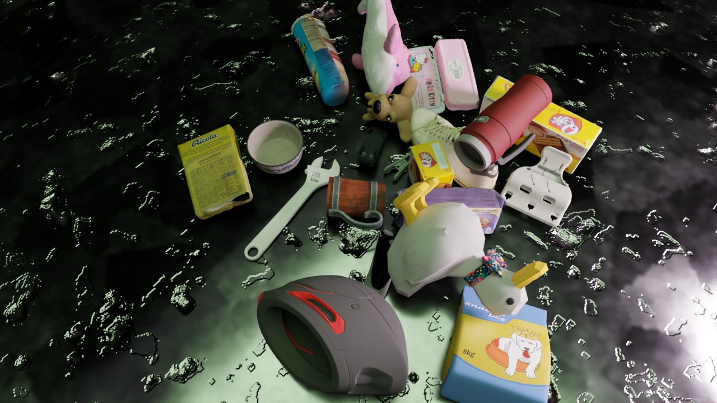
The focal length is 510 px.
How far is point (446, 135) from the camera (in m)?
1.008
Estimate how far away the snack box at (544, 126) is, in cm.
106.7
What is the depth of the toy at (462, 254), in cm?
86.9
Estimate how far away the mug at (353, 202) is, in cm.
99.6
